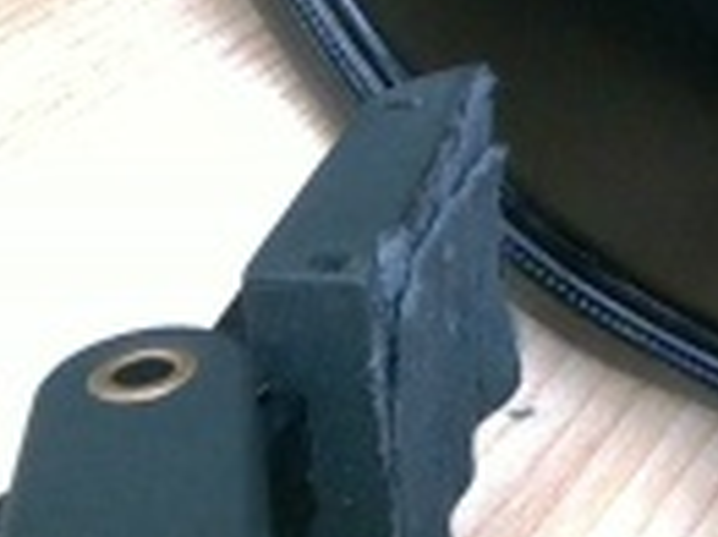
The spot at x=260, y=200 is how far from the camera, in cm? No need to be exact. Around 16 cm
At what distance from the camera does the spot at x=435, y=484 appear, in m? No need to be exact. Around 0.09 m
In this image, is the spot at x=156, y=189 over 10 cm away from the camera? Yes
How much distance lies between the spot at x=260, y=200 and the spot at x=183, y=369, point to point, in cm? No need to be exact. Around 9 cm
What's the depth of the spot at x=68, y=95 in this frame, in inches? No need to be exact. Around 6 in
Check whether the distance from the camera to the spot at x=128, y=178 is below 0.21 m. Yes
